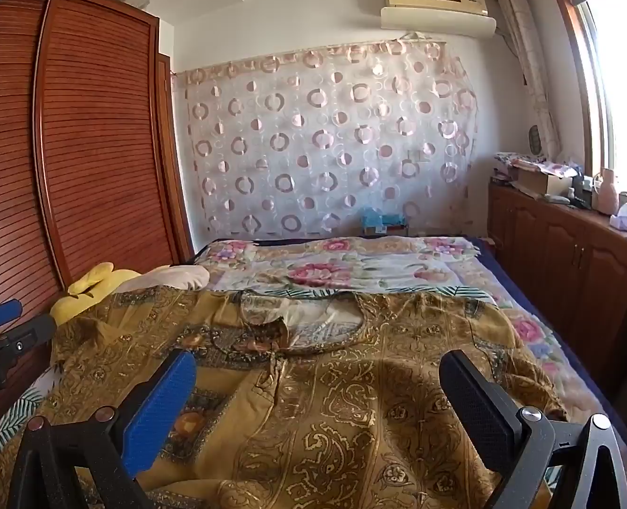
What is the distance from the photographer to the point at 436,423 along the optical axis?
0.670 feet

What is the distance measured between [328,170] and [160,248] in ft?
4.288

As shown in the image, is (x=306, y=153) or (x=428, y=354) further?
(x=306, y=153)

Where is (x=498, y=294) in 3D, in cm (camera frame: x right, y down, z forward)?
(67.3, 13.5, 90.8)

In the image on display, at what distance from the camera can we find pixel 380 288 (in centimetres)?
104.8

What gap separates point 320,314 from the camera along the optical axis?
1.357ft

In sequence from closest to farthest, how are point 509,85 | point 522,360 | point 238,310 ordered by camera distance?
1. point 522,360
2. point 238,310
3. point 509,85

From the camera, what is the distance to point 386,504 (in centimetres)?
14.9

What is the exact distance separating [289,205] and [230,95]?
101.3 cm

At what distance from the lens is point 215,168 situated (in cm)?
219.4

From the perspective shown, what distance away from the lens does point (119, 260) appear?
1.015 m

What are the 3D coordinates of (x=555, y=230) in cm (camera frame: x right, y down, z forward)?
(126.4, -14.7, 114.6)

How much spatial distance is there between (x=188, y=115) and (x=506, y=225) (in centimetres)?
255.1

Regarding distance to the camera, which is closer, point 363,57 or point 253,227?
point 363,57

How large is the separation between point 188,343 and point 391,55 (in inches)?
87.31

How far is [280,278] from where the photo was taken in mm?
1211

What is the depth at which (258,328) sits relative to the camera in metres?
0.395

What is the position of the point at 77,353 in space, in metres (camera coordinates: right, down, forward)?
(-0.365, 0.145, 0.325)

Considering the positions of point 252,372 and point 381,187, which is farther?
point 381,187

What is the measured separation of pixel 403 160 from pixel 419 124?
12.02 inches

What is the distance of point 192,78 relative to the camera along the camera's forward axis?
1.963 meters

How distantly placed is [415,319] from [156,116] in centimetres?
147.1

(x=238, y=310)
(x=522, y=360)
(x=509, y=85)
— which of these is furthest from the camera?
(x=509, y=85)
